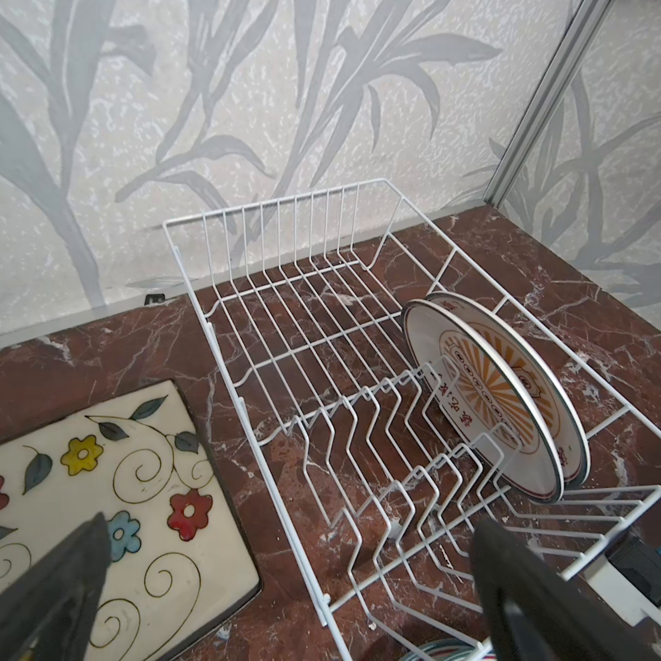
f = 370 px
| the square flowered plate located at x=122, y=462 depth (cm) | 34.4 |
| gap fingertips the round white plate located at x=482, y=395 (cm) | 28.3 |
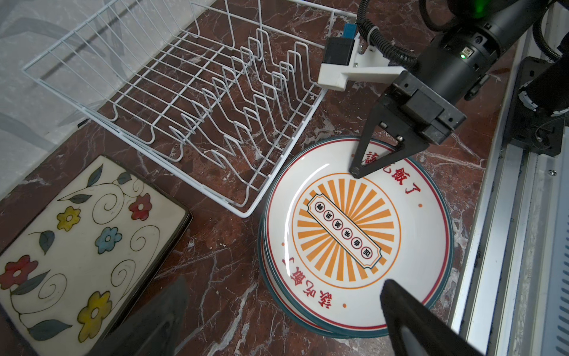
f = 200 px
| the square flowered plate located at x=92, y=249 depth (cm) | 28.4 |
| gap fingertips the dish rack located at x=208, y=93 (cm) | 42.6 |
